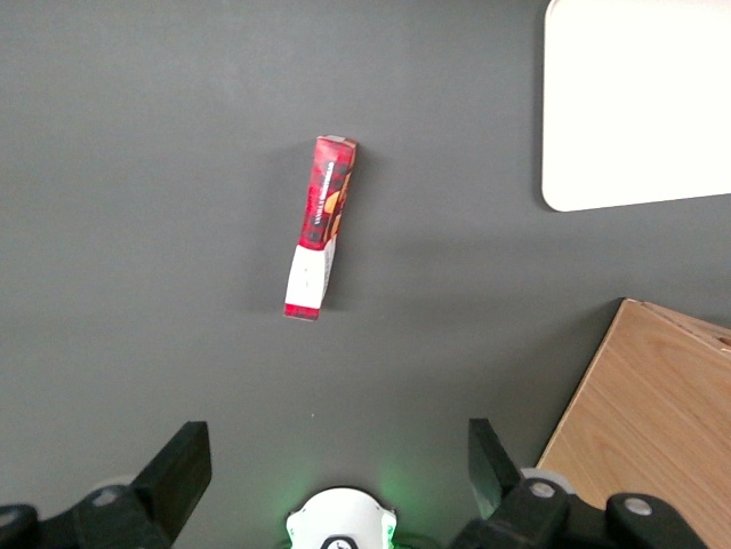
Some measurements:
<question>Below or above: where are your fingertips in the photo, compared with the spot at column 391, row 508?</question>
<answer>Above.</answer>
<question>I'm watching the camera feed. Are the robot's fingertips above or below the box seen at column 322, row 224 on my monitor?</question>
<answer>Below.</answer>
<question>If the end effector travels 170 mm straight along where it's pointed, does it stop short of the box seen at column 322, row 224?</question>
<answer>Yep.</answer>
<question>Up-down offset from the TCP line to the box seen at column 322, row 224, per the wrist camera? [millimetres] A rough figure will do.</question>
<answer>Up 58 mm.</answer>
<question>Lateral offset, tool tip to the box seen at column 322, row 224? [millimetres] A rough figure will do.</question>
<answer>Left 37 mm.</answer>
